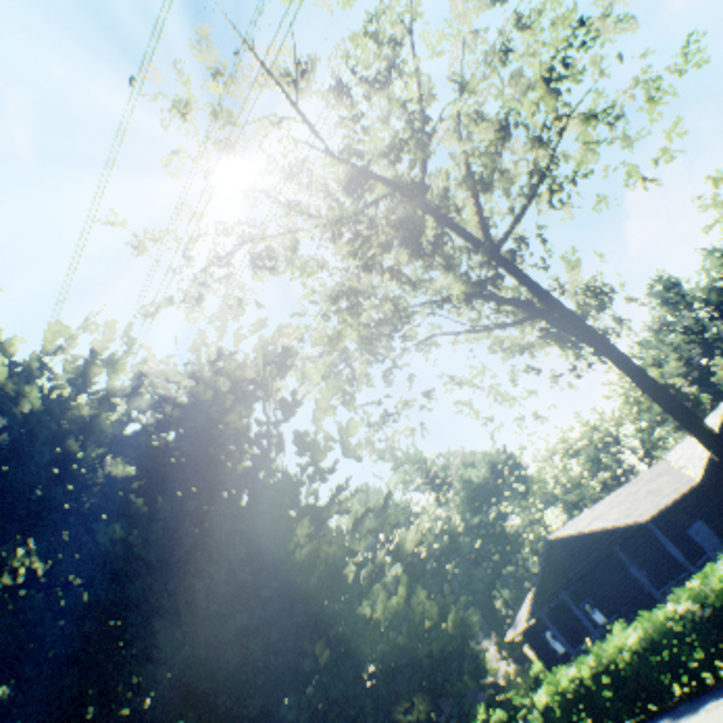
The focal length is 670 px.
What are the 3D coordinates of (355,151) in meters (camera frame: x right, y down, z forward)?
(-0.21, -6.01, 18.92)

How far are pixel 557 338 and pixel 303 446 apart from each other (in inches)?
813

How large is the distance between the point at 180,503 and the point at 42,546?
0.84 metres

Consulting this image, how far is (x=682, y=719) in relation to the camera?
17.0 m

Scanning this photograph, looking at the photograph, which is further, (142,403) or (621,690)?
(621,690)

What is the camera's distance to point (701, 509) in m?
32.1

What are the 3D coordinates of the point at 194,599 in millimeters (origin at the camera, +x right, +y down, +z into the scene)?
(-775, 1093, 3071)

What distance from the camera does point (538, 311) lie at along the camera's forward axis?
21601mm

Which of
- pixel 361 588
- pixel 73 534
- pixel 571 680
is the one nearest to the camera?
pixel 73 534

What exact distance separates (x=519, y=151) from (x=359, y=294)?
8546 millimetres

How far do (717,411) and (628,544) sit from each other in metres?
8.40

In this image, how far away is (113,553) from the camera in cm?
273

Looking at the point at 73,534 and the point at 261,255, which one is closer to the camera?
the point at 73,534

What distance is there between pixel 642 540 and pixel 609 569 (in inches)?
134

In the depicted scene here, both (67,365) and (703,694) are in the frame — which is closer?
(67,365)

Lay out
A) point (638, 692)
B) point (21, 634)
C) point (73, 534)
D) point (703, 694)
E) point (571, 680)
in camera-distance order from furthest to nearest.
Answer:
point (571, 680), point (638, 692), point (703, 694), point (73, 534), point (21, 634)

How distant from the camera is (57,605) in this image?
3476 millimetres

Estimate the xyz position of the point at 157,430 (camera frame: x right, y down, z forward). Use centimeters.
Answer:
(-146, 48, 471)

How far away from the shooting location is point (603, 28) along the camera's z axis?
69.6 ft

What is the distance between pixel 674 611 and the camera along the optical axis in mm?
18410

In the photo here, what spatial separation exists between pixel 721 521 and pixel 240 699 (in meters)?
33.7

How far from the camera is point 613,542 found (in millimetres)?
30393

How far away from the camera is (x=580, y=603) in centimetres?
4026
